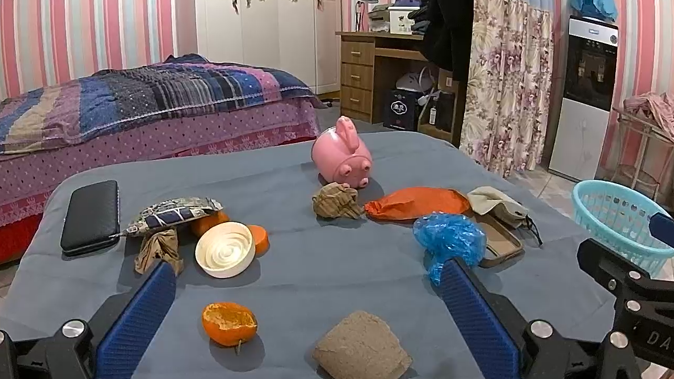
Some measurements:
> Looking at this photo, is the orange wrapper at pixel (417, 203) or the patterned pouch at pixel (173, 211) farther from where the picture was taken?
Farther: the orange wrapper
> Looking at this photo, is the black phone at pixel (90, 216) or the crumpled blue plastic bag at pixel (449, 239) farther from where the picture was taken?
Farther: the black phone
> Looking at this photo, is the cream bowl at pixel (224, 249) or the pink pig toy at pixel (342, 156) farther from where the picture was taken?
Farther: the pink pig toy
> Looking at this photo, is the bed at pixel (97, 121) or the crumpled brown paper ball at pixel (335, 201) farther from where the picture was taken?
Farther: the bed
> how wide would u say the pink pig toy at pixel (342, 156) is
Roughly 7.6 cm.
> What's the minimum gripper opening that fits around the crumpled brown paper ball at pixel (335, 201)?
Roughly 5.5 cm.
